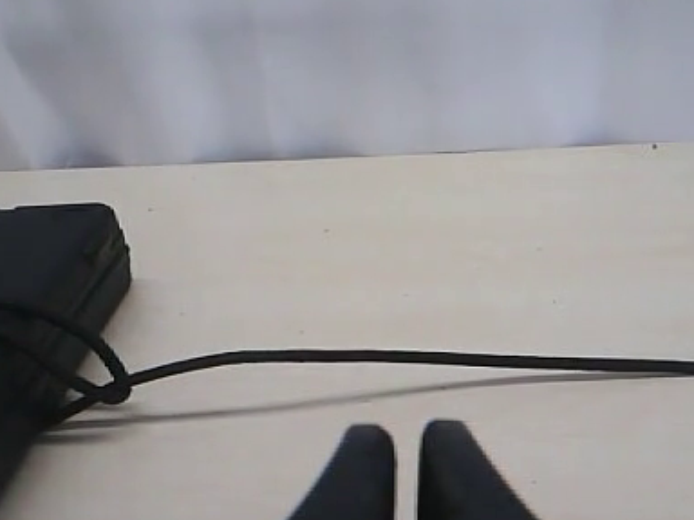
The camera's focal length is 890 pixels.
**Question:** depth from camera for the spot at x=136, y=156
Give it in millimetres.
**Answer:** Approximately 769 mm.

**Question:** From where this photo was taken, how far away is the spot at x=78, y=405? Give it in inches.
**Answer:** Depth: 17.7 in.

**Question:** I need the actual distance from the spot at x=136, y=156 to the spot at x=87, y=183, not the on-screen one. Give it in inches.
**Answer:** I'd say 2.0 in.

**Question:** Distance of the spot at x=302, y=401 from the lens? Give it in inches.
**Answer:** 18.0 in from the camera.

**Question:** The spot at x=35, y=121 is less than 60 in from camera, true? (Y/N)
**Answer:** Y.

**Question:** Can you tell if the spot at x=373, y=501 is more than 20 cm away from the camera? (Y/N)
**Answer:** N.

